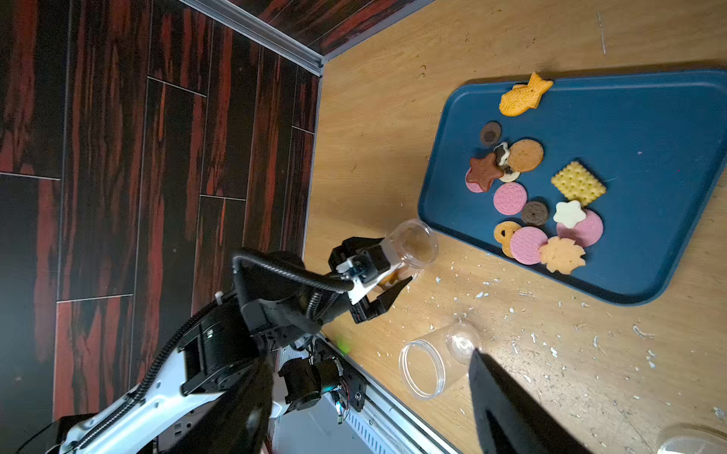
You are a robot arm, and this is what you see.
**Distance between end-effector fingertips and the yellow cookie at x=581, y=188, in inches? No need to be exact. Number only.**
13

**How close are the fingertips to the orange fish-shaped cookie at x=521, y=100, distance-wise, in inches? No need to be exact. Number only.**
15

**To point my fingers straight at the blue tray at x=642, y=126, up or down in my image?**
up

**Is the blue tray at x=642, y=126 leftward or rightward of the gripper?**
right

